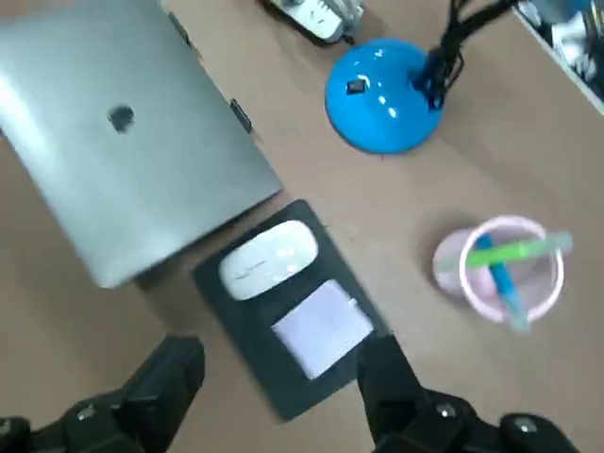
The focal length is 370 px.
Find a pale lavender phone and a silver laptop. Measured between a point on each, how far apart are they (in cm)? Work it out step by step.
Pale lavender phone: at (323, 326), depth ≈ 40.0 cm
Silver laptop: at (123, 142), depth ≈ 37.2 cm
Difference in the image plane ≈ 28.4 cm
Depth difference = 40.0 − 37.2 = 2.8 cm
Straight-line distance = √(difference in the image plane² + depth difference²) = √(28.4² + 2.8²) = 28.5 cm
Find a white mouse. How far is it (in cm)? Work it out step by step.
Position in the image: (267, 257)
Opposite edges: (223, 286), (312, 233)
Size in pixels = √((312 − 223)² + (286 − 233)²) = 104 px
Actual size ≈ 11.2 cm
Distance = focal length × actual size ÷ size in pixels = 370 × 11.2 ÷ 104 = 39.8 cm
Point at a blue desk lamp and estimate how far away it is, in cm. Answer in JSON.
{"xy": [382, 93], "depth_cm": 41.7}
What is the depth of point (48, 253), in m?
0.43
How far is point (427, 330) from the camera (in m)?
0.40
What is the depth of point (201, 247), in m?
0.42
